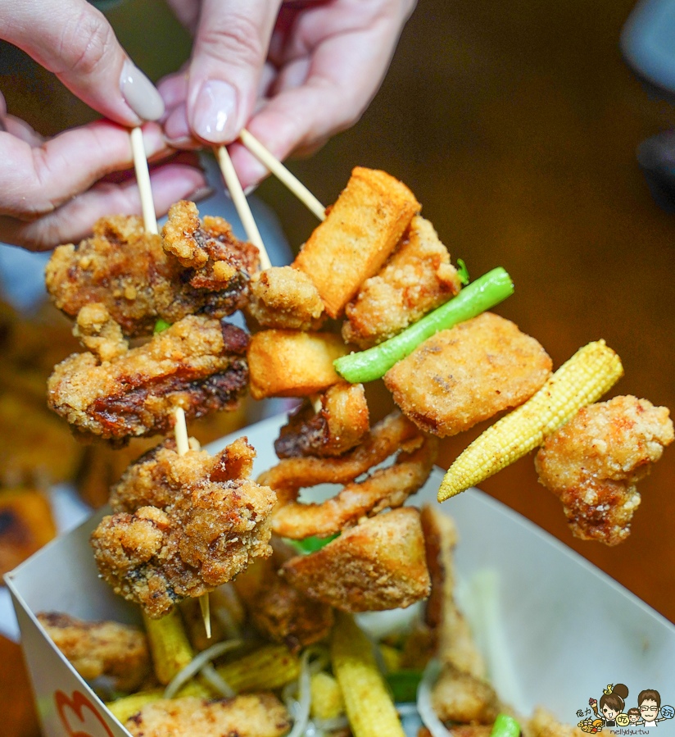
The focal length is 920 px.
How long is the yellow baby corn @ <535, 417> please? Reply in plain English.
About 59 mm.
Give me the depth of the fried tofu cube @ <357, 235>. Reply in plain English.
Roughly 243 mm.
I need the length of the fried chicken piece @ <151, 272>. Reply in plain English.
Somewhere around 57 mm.
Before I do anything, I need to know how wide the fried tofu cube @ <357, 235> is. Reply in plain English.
Maybe 19 mm.
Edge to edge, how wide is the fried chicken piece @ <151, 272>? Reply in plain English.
31 mm
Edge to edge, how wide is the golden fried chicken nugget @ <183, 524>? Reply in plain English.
That'd be about 37 mm.
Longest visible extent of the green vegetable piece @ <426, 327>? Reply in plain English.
About 52 mm, I think.
